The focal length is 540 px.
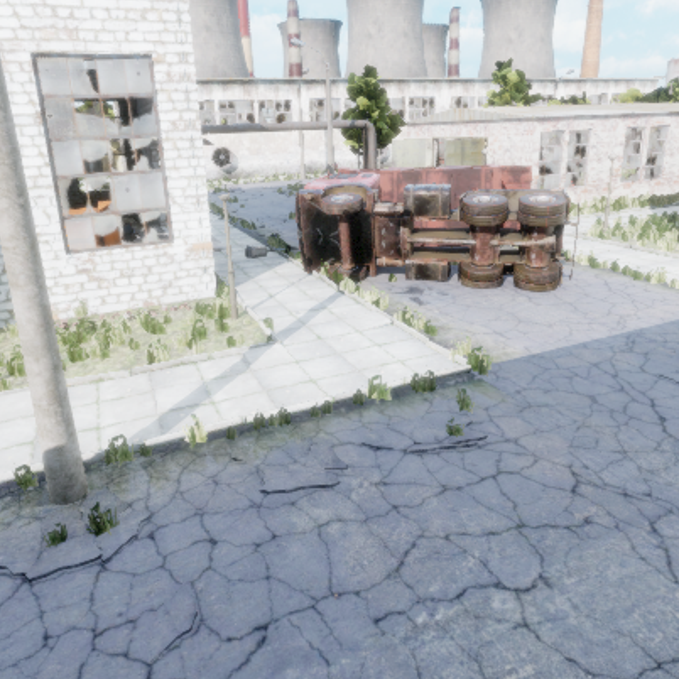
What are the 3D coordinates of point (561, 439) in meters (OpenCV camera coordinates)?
(3.48, 1.53, 8.81)

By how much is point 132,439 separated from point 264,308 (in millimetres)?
6872

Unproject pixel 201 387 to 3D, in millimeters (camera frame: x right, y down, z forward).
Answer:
(-2727, 898, 10724)

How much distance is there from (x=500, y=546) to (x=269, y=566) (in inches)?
108

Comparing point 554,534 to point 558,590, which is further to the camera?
point 554,534

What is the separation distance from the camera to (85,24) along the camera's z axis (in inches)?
502

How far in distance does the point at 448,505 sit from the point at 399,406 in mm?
2709

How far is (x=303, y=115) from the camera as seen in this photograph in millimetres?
55738

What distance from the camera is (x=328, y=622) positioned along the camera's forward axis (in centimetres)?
585

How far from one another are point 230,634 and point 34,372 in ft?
12.9

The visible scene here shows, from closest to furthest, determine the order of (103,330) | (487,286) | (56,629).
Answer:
(56,629) < (103,330) < (487,286)

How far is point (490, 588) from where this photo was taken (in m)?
6.20

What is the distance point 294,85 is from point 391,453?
54.2 meters

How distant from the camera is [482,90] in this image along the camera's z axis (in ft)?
208

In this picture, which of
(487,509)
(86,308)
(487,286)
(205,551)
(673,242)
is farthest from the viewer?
(673,242)

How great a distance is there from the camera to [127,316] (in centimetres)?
1473

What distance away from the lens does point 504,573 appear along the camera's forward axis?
21.0ft

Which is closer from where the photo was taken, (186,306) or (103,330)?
(103,330)

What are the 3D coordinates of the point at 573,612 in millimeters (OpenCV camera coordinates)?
(2379, 2746, 5910)

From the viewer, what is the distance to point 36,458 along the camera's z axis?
28.5ft

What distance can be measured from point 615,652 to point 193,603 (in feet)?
13.7

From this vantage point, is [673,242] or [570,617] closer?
[570,617]

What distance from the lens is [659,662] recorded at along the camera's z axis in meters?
5.39
